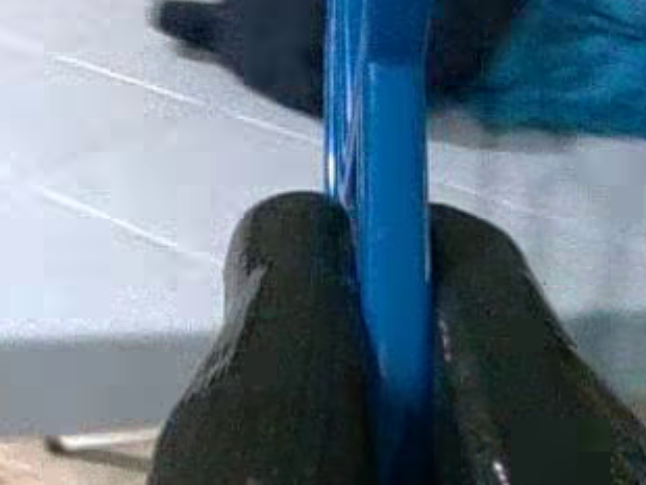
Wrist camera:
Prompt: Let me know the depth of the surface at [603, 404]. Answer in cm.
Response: 6.4

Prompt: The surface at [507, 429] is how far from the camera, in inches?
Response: 2.4

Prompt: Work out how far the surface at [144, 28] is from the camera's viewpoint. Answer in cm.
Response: 51.3

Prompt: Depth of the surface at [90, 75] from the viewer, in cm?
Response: 43.9

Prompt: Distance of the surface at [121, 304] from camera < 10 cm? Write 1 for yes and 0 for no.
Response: 0

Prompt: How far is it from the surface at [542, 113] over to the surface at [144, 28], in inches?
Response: 9.8

